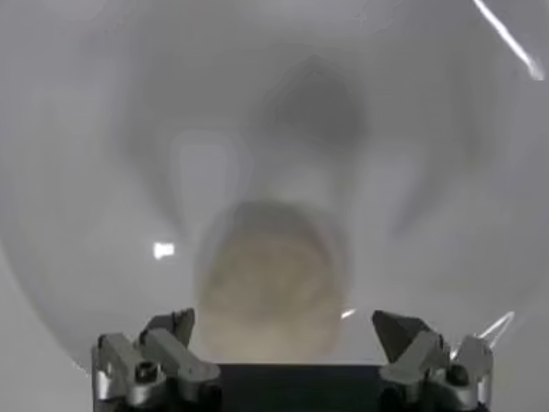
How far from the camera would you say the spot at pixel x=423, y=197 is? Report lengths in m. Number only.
0.272
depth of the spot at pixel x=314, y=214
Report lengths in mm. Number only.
269
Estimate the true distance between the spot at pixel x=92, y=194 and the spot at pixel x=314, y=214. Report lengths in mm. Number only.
123
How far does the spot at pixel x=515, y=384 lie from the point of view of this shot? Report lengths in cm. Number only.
29.3
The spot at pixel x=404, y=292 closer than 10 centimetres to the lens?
no
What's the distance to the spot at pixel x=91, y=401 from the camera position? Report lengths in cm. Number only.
27.0
